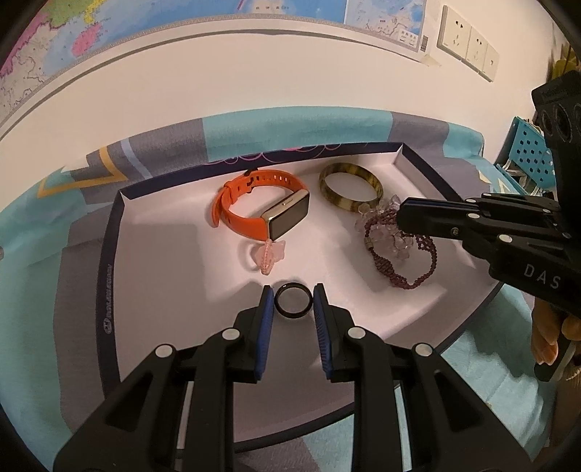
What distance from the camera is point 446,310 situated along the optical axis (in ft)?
0.434

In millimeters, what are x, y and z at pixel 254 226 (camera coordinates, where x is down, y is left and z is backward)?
(-5, 24, -145)

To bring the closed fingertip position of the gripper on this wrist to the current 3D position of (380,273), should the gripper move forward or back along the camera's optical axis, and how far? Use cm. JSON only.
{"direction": "forward", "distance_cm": 1.9}

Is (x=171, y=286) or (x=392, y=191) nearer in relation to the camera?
(x=171, y=286)

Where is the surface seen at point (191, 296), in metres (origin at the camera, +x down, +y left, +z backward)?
(0.039, 0.063, -0.127)

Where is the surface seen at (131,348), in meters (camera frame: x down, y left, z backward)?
(0.068, 0.095, -0.094)

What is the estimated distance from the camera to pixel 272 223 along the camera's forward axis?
0.470 ft

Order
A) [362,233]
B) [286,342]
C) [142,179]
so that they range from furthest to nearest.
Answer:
[142,179], [362,233], [286,342]

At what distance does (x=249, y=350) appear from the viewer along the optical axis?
7.4 cm

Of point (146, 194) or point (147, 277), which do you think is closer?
point (147, 277)

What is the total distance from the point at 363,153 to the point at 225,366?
0.223m

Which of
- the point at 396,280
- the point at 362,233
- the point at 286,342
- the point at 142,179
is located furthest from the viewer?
the point at 142,179

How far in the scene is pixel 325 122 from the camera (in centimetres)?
24.3

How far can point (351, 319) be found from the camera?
0.090 m

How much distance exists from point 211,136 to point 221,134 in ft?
0.036

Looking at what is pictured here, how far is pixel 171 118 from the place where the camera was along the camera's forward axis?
18.9 cm

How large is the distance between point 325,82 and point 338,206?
0.532ft

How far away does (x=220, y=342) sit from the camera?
7.3 centimetres

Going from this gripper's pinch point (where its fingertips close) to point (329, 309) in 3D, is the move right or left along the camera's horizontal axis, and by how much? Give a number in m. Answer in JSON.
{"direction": "right", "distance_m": 0.017}

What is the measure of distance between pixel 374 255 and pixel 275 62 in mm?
215

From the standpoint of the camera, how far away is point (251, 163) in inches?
7.12

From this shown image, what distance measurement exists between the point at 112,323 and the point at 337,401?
135mm

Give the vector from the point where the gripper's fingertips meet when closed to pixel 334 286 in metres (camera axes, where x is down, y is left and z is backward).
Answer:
(-0.001, -0.028, -0.011)

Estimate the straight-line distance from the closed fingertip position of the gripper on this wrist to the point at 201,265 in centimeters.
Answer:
6.3

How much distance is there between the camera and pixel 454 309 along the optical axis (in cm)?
13.3

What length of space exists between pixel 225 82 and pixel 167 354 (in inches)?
9.29

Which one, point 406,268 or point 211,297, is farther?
point 406,268
